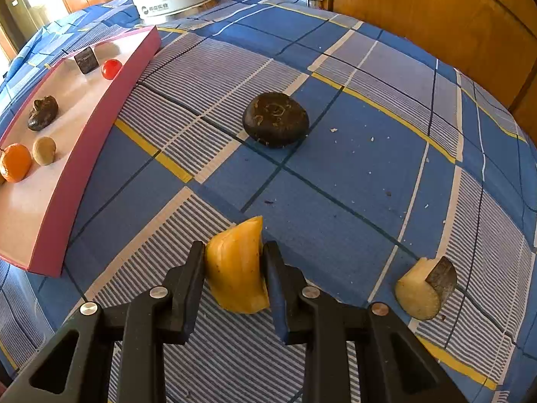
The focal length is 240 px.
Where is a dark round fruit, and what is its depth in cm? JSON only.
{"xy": [275, 119], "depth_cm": 14.8}
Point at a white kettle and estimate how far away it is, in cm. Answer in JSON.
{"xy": [165, 0], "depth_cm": 27.7}
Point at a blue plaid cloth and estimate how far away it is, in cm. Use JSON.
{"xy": [411, 164], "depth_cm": 14.6}
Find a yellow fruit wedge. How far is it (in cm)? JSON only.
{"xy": [237, 284], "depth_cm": 10.1}
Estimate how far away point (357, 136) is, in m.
0.162
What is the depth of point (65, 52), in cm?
33.1
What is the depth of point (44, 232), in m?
0.112
